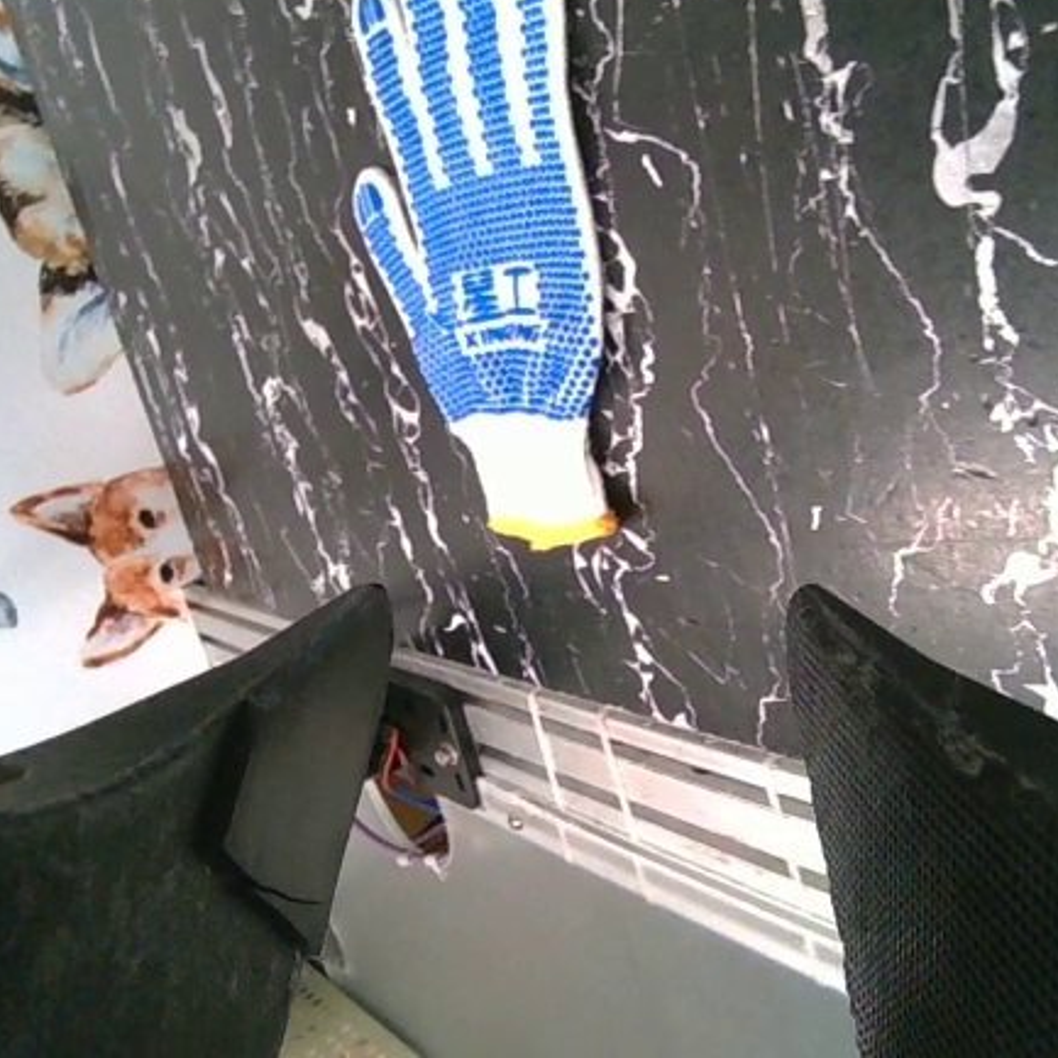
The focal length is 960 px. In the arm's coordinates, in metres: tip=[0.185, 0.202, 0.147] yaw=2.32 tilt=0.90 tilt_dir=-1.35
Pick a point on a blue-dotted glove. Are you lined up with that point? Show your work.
Blue-dotted glove: pixel (492, 277)
Going straight down, the gripper lands at: (1003, 397)
Gap right in the image ≈ -0.190 m
Gap up in the image ≈ -0.005 m (measured parallel to the ground, though from here the point appears above the landing spot)
Image right, in the arm's axes = (cos(yaw), sin(yaw)) = (cos(2.32), sin(2.32)) = (-0.681, 0.732)
Image up, in the arm's axes = (-sin(yaw), cos(yaw)) = (-0.732, -0.681)
Move = gap right × image right + gap up × image up = -0.190 × (-0.681, 0.732) + (-0.005) × (-0.732, -0.681) = (0.133, -0.136) m
Goal = tip + move = (0.185, 0.202) + (0.133, -0.136) = (0.318, 0.066) m
Length of the move = √(0.133² + (-0.136)²) = 0.190 m
Lined up (within 0.02 m)? 0.190 ≥ 0.02, so no
